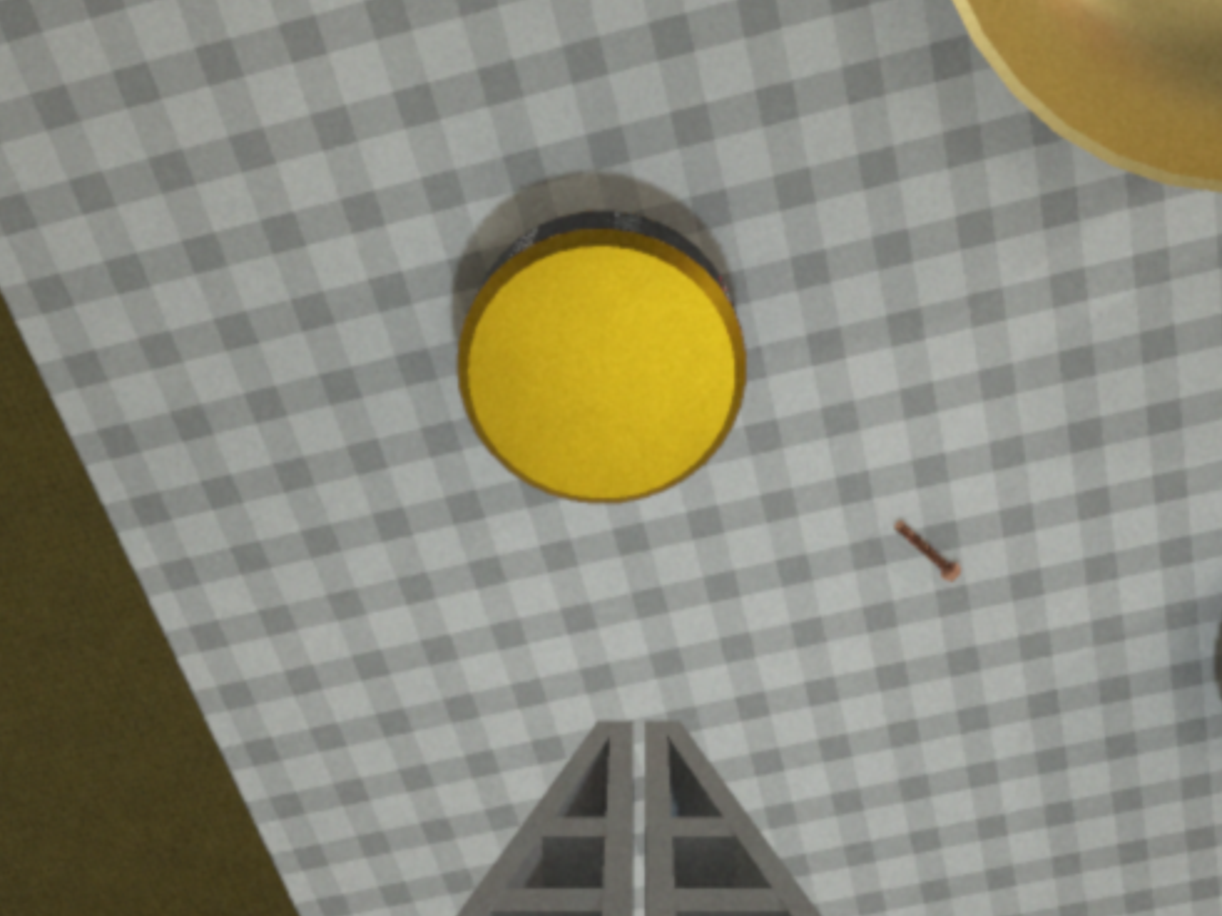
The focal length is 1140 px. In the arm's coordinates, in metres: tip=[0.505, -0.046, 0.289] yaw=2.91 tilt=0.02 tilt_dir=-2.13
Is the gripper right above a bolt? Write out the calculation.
Bolt: at (929, 553)
Going straight down, the gripper lands at: (632, 234)
Error right in the image ≈ 0.100 m
Error up in the image ≈ -0.115 m
Image right, in the arm's axes = (cos(yaw), sin(yaw)) = (cos(2.91), sin(2.91)) = (-0.973, 0.230)
Image up, in the arm's axes = (-sin(yaw), cos(yaw)) = (-0.230, -0.973)
Move = error right × image right + error up × image up = 0.100 × (-0.973, 0.230) + (-0.115) × (-0.230, -0.973) = (-0.071, 0.135) m
New position = tip + move = (0.505, -0.046) + (-0.071, 0.135) = (0.434, 0.089) m
Length of the move = √((-0.071)² + 0.135²) = 0.153 m
Lined up (within 0.02 m)? 0.153 ≥ 0.02, so no
